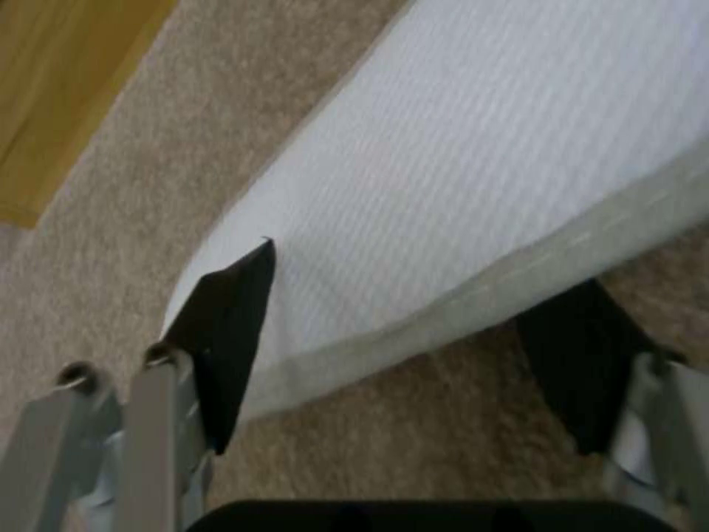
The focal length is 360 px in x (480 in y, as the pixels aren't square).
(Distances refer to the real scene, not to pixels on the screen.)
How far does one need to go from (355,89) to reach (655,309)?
11.9 centimetres

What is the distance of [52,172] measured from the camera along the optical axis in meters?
0.326

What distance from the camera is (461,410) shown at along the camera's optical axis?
13.7 cm

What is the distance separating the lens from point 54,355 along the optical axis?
279 millimetres

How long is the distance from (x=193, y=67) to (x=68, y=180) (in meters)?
0.160

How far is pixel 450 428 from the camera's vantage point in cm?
13.7

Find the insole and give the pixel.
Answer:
[473, 200]

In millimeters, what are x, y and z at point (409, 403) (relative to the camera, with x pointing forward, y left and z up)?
(146, -22, -42)

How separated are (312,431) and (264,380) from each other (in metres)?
0.035

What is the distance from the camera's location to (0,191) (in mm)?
320

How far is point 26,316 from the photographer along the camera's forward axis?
0.312 meters

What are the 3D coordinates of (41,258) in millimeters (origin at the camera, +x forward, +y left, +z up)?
(315, 279, 5)

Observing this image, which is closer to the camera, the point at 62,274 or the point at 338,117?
the point at 338,117

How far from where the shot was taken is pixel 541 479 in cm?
12.1

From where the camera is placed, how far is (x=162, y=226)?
238 millimetres

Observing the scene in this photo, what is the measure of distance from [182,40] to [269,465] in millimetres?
232

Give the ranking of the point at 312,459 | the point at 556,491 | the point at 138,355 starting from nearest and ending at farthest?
the point at 556,491, the point at 312,459, the point at 138,355

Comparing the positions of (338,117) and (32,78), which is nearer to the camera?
(338,117)
